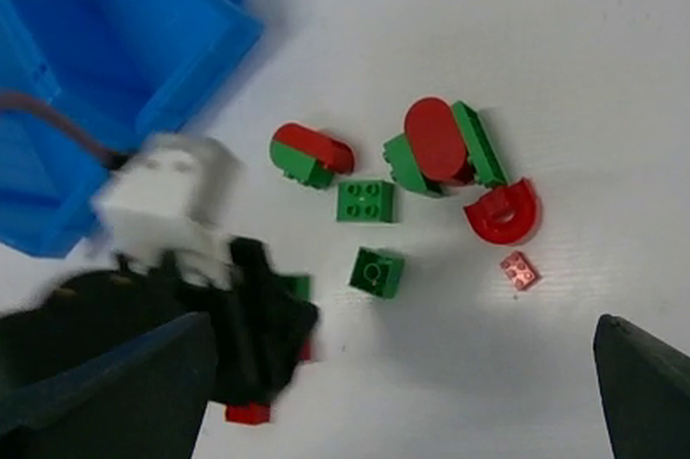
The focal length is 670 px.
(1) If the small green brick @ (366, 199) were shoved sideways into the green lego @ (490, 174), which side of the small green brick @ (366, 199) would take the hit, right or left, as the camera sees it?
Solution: right
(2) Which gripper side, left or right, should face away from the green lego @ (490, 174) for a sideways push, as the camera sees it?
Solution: left
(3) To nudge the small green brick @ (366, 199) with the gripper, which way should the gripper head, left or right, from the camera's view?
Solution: left
